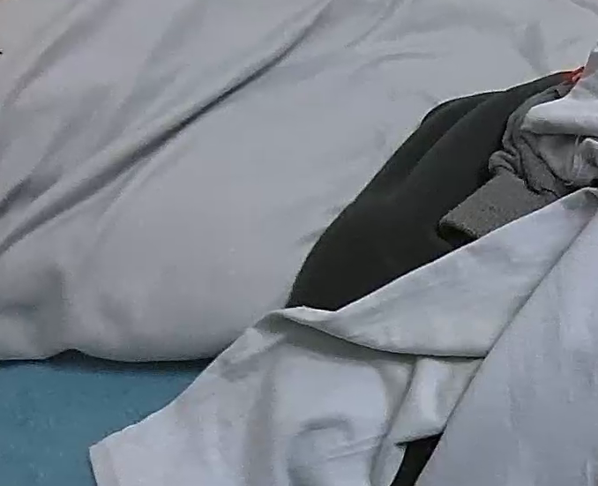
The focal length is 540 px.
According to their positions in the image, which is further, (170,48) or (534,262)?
(170,48)

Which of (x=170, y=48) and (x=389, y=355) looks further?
(x=170, y=48)

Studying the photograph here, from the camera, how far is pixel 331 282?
0.758 feet

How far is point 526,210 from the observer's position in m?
0.200

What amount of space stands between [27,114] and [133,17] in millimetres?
90

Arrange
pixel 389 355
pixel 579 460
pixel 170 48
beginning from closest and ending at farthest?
pixel 579 460 → pixel 389 355 → pixel 170 48

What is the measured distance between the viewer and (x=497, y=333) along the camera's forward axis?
0.589 ft

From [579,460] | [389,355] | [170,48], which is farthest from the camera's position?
[170,48]

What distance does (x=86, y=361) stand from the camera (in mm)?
265

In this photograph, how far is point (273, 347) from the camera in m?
0.213

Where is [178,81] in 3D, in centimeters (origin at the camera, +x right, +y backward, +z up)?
(-7.0, -29.3, 9.3)

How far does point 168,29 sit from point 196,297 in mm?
171

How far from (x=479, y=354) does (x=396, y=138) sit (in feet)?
0.467

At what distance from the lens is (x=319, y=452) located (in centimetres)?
19.4

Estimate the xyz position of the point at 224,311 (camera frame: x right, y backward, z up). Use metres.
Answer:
(-0.034, -0.246, -0.030)

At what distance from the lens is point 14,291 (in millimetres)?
248

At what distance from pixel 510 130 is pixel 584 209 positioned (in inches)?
2.44

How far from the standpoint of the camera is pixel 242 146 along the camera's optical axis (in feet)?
0.912

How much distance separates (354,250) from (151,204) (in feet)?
0.333

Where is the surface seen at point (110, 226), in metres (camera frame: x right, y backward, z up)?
(-0.091, -0.254, 0.013)

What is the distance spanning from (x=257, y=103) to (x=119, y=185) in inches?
3.33

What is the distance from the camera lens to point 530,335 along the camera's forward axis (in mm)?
163
